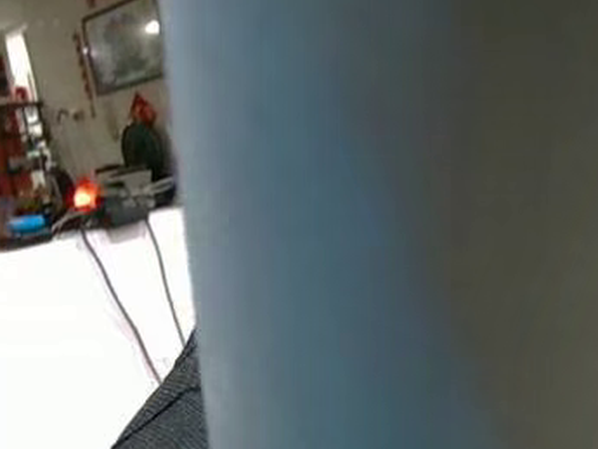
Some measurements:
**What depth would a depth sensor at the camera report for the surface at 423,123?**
The camera is 44 mm from the surface at 423,123.

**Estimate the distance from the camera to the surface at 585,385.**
48 mm or so.

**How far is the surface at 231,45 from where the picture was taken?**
Around 48 mm.

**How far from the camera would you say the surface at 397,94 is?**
Depth: 44 mm.

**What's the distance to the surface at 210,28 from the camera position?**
That's 49 mm.

